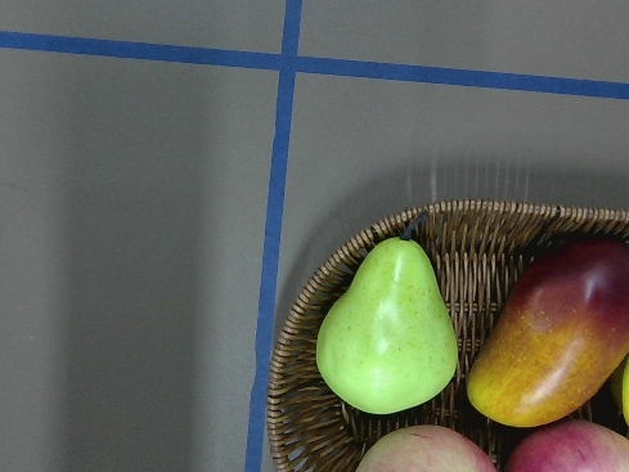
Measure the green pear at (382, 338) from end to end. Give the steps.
Physical size ~ 7.4 cm
Opposite edges: (358, 269), (406, 408)
Size in the image = sqrt((406 - 358)**2 + (408 - 269)**2) = 147 px
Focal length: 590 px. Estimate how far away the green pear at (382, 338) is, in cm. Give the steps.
Distance = focal length * physical size / size in the image = 590 * 7.4 / 147 = 29.7 cm
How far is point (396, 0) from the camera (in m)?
0.368
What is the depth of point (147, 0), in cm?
36.7
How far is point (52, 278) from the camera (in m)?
0.372
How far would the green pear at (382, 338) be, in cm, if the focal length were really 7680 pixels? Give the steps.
Distance = focal length * physical size / size in the image = 7680 * 7.4 / 147 = 386.6 cm
